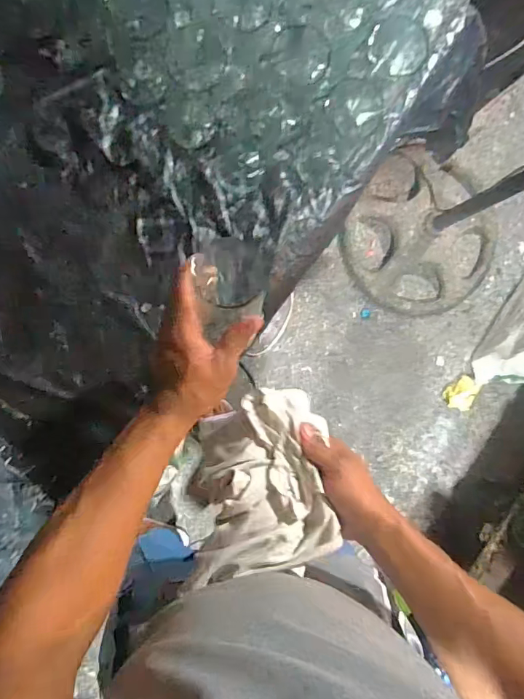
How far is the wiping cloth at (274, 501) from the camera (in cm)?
52.2
